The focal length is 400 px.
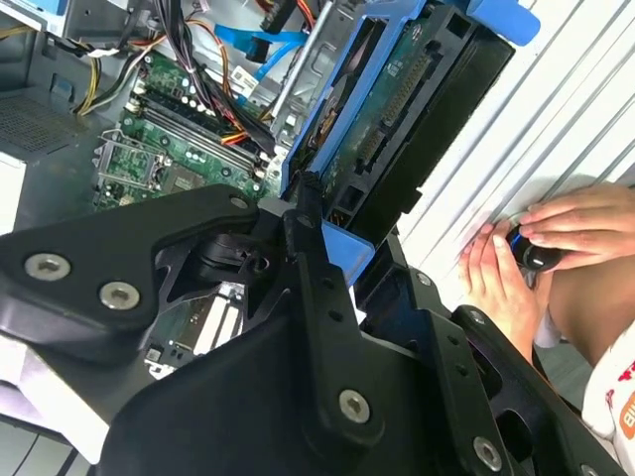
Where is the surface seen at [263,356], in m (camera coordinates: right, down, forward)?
(-0.010, 0.022, 0.073)

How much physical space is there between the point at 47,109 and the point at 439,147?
42.7 cm

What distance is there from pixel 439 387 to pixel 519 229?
451mm

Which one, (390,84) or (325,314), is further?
(390,84)

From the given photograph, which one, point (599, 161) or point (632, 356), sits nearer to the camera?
point (599, 161)

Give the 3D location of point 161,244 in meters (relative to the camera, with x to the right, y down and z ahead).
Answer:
(-0.032, 0.002, 0.082)

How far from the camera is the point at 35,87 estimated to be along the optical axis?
1.377ft

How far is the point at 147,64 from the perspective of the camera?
404 mm

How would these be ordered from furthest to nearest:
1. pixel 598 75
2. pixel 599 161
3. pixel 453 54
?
pixel 599 161
pixel 598 75
pixel 453 54

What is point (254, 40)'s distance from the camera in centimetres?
23.4

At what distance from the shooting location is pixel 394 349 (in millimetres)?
91

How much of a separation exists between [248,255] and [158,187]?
396 mm

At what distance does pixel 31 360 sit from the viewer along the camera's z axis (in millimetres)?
61

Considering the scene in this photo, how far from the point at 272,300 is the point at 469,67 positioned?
8.1cm

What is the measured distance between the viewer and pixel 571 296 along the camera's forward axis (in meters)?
0.670

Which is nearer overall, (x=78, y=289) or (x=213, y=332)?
(x=78, y=289)

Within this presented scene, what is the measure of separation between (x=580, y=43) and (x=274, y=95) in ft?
1.058

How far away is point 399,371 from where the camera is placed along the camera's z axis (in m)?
0.084

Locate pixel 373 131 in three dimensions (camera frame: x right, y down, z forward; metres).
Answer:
(0.018, -0.032, 0.120)

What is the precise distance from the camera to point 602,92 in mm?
423

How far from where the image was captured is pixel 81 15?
0.893 ft

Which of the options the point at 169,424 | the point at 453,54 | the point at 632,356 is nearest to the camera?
the point at 169,424

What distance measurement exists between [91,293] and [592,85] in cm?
52.0
